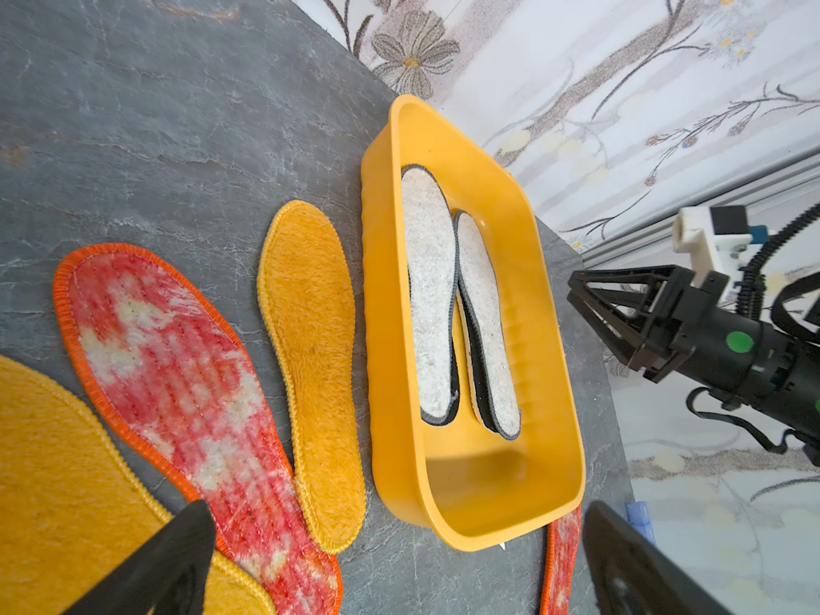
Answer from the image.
Sorting items by how far they are from the camera, closest first, does the yellow insole at x=15, y=506 come after the grey-white felt insole at x=427, y=213?
[A] yes
[B] no
=> B
Printing this photo line by line beginning at the top, would the yellow insole at x=15, y=506 start printing later than the red-orange insole at x=159, y=354?
[A] no
[B] yes
=> B
Do you agree or disagree: the gripper isn't to the right of the yellow insole at x=15, y=506 in the wrist camera image.
[A] disagree
[B] agree
=> A
Does a band rising from the image's bottom edge touch the red-orange insole at x=159, y=354 before it touches the yellow insole at x=15, y=506?
[A] no
[B] yes
=> A
Supposing the image were spun a quarter turn twice, would the red-orange insole at x=159, y=354 lie to the left or right of the grey-white felt insole at x=427, y=213?
[A] left
[B] right
=> B
Exchanging the grey-white felt insole at x=427, y=213 with the yellow insole at x=15, y=506, does the grey-white felt insole at x=427, y=213 travel toward the image's left or right side?
[A] right
[B] left
=> B
